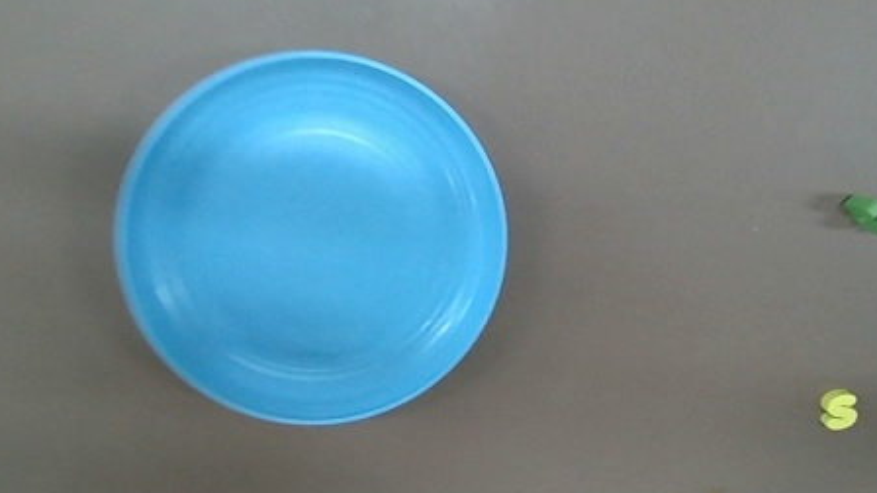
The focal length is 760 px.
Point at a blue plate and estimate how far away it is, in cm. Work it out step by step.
Pixel: (314, 222)
Edge pixels: (116, 237), (506, 237)
Size in pixels = 506 - 116 = 390 px
True size ≈ 19.7 cm
Distance = focal length × true size / size in pixels = 760 × 19.7 / 390 = 38.4 cm
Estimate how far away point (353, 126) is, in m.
0.388
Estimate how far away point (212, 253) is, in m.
0.400
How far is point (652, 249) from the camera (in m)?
0.432
